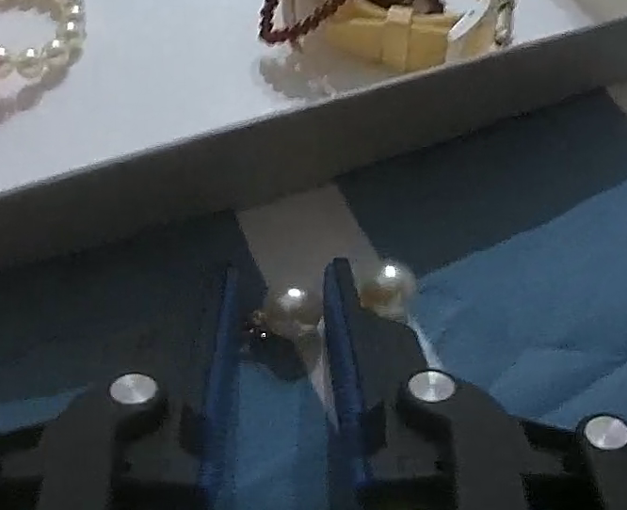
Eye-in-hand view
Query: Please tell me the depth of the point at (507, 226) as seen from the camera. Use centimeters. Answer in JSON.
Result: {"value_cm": 14.6}
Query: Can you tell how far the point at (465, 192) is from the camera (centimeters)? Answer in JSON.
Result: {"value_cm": 15.1}
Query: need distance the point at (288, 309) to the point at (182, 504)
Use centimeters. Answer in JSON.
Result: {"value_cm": 6.0}
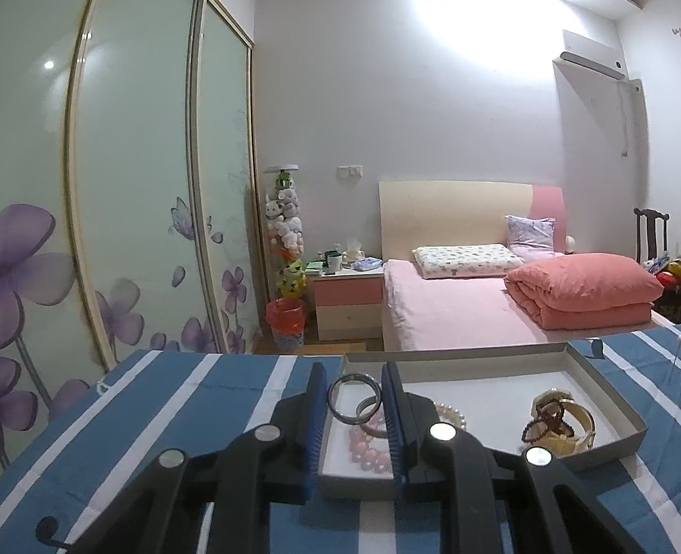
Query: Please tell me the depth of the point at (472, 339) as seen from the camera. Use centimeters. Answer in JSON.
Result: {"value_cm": 109.9}
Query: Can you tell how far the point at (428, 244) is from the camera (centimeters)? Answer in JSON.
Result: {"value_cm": 216.4}
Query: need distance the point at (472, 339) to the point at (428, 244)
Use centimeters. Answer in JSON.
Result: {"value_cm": 116.7}
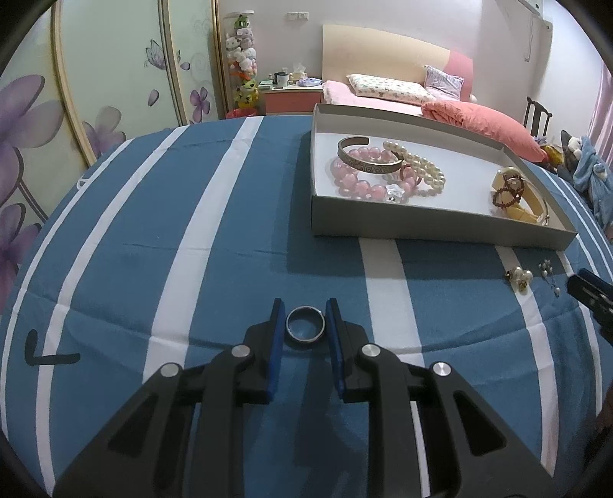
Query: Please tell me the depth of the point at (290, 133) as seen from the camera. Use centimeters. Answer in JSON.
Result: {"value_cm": 27.5}
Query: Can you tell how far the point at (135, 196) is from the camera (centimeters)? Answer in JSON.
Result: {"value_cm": 20.2}
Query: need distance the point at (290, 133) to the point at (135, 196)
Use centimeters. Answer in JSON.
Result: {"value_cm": 20.3}
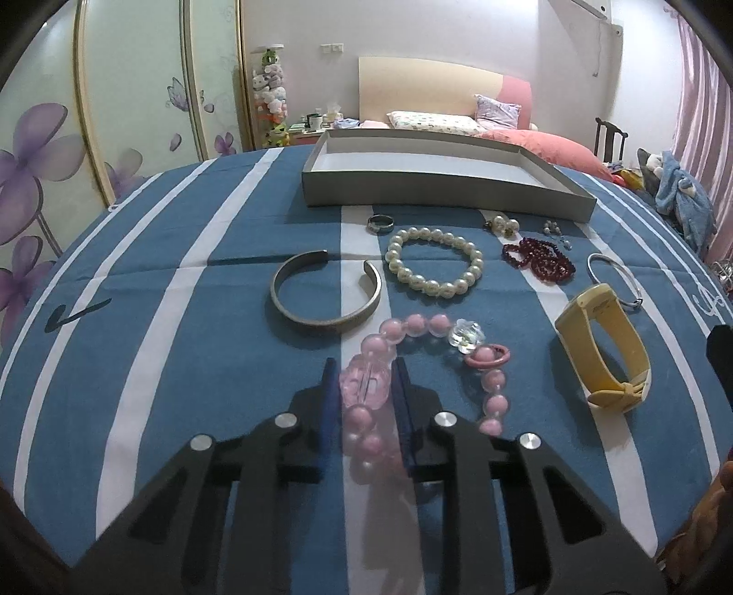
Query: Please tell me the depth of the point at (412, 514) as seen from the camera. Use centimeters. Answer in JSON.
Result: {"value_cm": 8.3}
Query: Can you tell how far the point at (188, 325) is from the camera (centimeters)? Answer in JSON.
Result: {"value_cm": 14.8}
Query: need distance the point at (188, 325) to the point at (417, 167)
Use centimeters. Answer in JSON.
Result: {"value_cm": 30.9}
